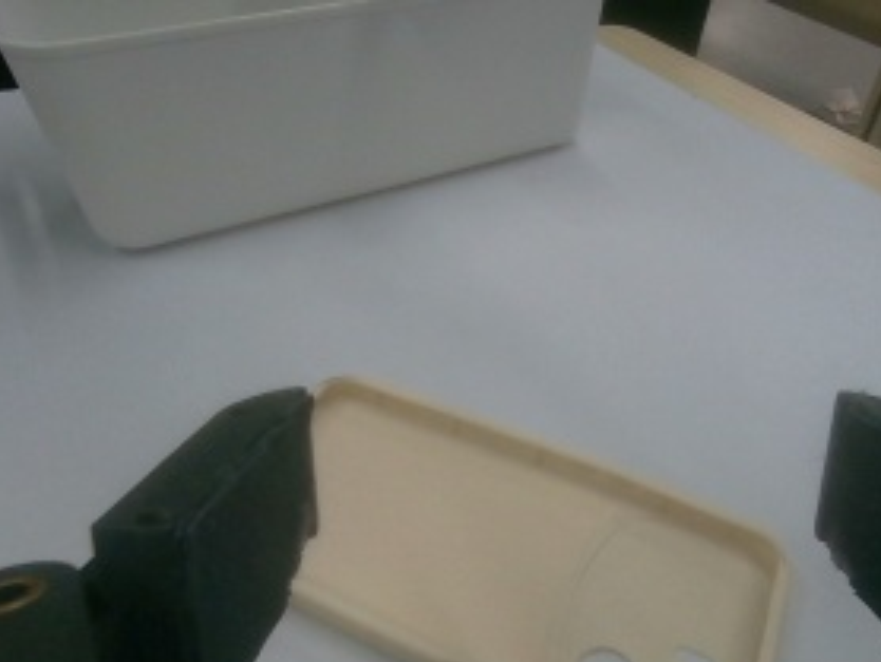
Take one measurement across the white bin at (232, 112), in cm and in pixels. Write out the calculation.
Actual size ~ 25.7 cm
Opposite edges: (39, 123), (575, 123)
Size in the image = 575 - 39 = 536 px
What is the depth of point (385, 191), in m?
0.360
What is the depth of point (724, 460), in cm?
24.4
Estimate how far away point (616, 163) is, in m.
0.393
